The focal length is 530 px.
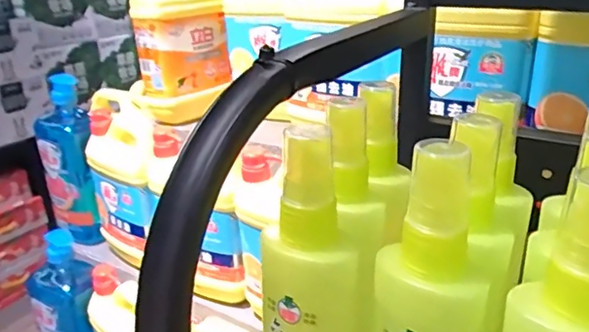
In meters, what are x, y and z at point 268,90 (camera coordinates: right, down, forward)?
(-0.012, -0.034, 0.238)

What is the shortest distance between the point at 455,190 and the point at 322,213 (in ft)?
0.173

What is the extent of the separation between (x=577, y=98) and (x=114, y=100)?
0.690 meters

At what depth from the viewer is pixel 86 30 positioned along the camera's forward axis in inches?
84.81

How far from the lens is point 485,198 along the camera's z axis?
0.708ft

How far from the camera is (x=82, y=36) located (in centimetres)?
213.9

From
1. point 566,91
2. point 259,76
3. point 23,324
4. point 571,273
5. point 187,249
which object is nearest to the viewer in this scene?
point 571,273

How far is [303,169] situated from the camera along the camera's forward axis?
20.2 centimetres

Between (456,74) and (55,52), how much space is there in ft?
6.031

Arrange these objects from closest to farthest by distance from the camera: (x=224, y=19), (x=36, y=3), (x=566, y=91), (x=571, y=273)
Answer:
(x=571, y=273) → (x=566, y=91) → (x=224, y=19) → (x=36, y=3)

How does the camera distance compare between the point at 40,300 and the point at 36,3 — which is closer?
the point at 40,300

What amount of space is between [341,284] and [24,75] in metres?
1.954

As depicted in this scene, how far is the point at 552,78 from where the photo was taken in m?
0.484

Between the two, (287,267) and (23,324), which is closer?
(287,267)

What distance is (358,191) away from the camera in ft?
0.824

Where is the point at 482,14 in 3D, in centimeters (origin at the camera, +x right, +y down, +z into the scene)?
(17.2, -13.9, 48.8)

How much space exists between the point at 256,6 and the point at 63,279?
0.496m

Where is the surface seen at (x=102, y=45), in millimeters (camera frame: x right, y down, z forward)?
(-812, -510, 2249)

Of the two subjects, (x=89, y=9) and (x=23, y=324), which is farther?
(x=89, y=9)

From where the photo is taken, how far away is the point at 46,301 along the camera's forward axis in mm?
776

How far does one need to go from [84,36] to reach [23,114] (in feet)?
1.344

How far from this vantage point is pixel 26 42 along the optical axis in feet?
6.086

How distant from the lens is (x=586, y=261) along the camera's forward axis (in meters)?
0.160
